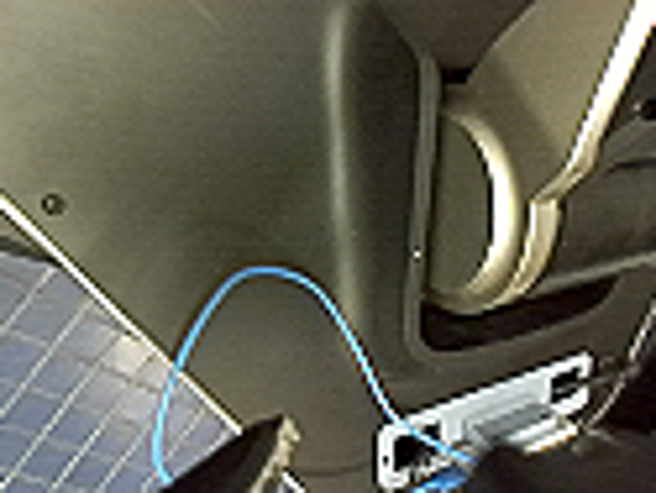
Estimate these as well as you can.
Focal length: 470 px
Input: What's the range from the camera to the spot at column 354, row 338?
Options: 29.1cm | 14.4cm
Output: 29.1cm
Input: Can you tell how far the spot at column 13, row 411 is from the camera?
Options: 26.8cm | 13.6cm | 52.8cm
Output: 52.8cm
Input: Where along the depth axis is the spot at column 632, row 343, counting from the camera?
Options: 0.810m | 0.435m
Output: 0.435m
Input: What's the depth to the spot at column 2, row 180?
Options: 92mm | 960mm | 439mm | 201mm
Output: 201mm
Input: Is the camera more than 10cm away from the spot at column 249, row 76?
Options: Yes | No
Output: Yes
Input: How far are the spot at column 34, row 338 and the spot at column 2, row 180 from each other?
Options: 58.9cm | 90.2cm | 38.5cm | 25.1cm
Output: 38.5cm
